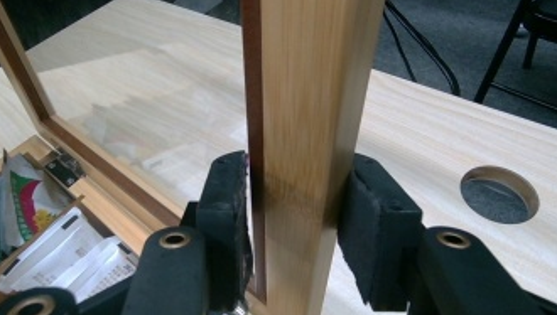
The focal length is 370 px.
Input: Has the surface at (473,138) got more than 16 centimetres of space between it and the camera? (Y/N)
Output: Y
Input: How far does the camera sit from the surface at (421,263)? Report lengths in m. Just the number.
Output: 0.070
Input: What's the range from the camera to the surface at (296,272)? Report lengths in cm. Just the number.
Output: 10.1
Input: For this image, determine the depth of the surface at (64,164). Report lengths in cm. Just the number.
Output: 22.9
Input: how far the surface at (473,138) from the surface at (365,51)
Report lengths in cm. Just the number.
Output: 27.8
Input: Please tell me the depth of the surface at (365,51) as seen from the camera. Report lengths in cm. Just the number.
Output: 6.7
